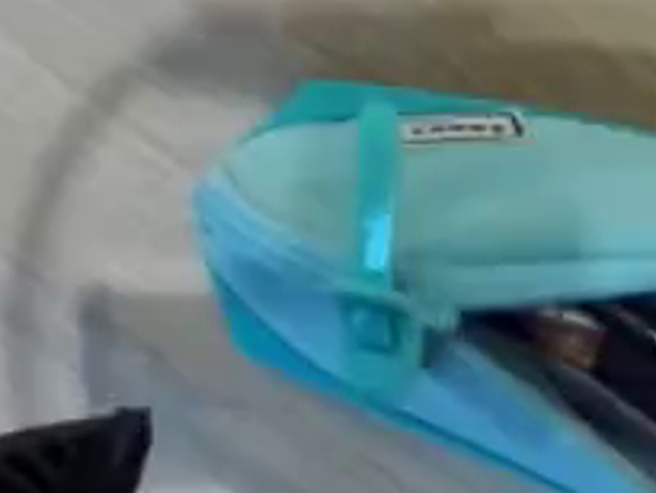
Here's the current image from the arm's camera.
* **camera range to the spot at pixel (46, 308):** 324 mm.
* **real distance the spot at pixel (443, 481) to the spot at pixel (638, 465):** 84 mm.
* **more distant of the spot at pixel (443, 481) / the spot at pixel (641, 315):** The spot at pixel (443, 481).
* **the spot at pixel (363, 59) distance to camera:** 314 mm.
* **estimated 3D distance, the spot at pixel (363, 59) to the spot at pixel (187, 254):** 71 mm.
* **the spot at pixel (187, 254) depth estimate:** 321 mm.
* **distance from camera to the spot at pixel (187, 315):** 324 mm.
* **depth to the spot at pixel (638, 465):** 258 mm.
